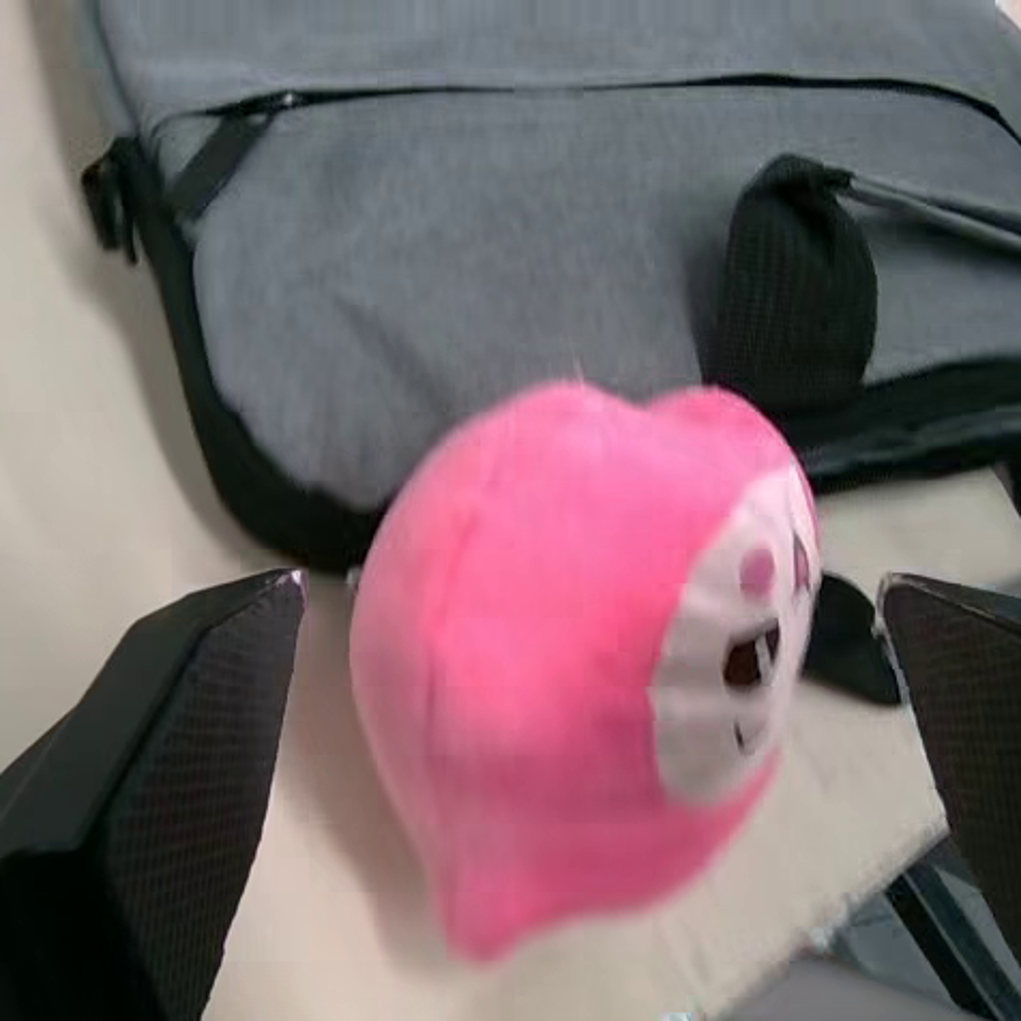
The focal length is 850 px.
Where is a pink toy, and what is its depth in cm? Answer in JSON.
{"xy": [580, 666], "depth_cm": 10.7}
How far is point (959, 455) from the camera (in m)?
0.22
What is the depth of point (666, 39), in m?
0.23
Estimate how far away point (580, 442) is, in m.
0.12
